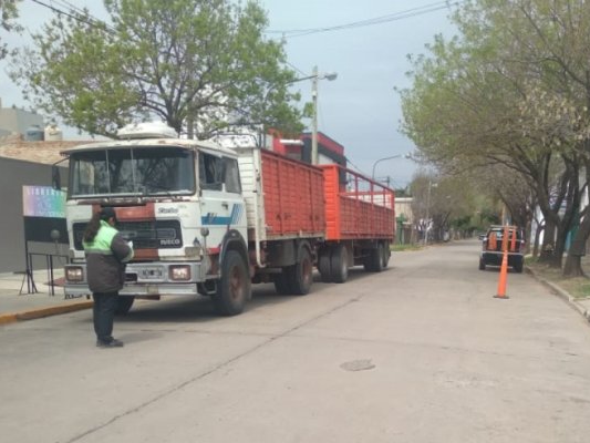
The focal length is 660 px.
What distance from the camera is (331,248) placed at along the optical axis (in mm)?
18671

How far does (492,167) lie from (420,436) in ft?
98.4

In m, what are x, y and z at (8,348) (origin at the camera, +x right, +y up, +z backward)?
(-3.84, -1.70, -8.81)

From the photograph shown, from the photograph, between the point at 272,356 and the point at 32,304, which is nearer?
the point at 272,356

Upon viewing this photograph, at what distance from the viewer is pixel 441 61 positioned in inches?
846

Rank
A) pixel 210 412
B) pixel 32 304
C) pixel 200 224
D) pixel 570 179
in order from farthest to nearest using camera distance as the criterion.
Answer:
pixel 570 179 → pixel 32 304 → pixel 200 224 → pixel 210 412

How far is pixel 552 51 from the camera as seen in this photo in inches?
638

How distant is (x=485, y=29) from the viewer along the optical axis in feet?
62.4

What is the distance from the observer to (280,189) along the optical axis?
539 inches

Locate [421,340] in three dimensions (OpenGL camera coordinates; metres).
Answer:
(1.82, -1.71, -9.46)

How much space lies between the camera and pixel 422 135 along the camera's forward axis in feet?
77.0

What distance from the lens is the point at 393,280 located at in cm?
2020

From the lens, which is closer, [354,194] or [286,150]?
[354,194]

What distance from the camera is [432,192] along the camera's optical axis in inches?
2704

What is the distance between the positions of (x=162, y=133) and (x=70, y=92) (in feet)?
26.3

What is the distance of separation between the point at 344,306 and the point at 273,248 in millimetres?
1904

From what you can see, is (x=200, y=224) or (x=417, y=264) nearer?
(x=200, y=224)

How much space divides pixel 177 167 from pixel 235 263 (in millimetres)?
2067

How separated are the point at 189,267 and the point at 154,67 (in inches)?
367

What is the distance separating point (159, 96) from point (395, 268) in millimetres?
12693

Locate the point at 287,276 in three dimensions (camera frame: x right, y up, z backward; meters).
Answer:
(-0.18, -1.25, -15.03)

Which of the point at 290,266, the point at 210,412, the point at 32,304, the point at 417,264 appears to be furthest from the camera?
the point at 417,264

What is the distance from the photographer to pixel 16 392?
6.47m
